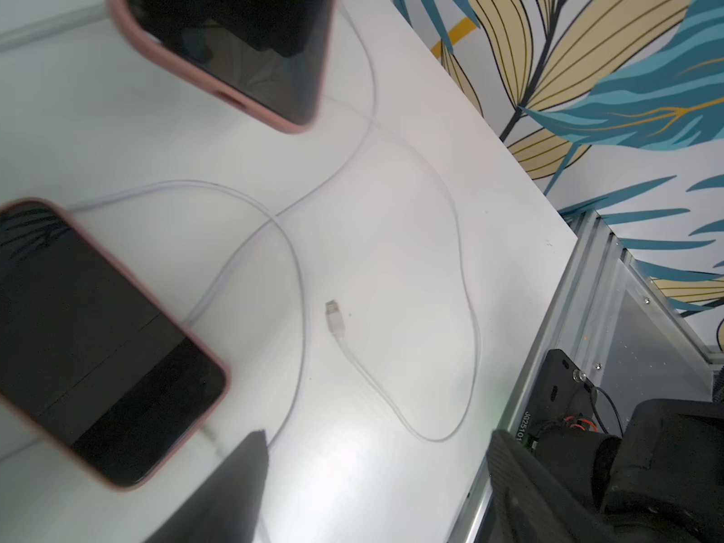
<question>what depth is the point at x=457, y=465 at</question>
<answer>9.7 in.</answer>
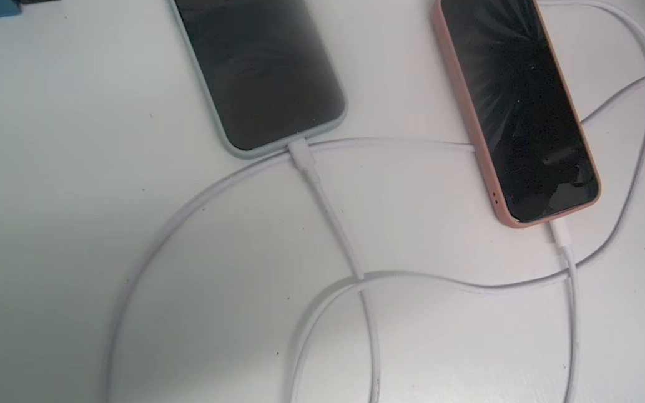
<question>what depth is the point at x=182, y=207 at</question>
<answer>8.8 in.</answer>
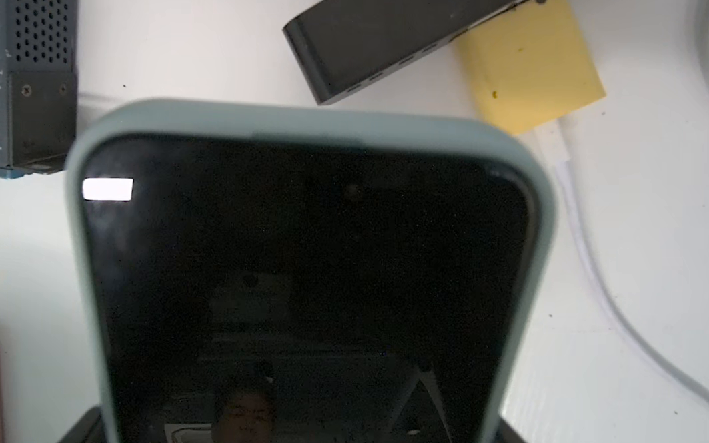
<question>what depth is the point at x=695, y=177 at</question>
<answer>8.1 in.</answer>
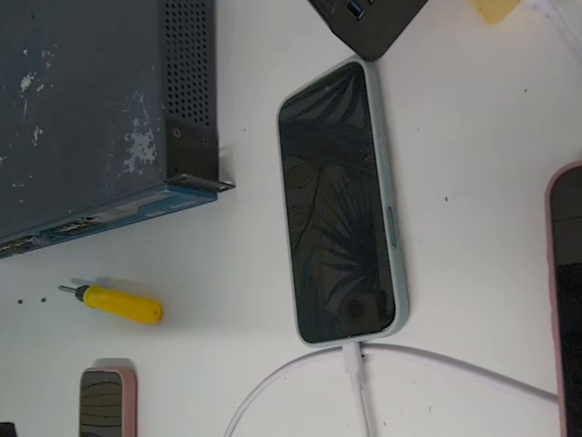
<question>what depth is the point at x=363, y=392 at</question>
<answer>9.4 in.</answer>
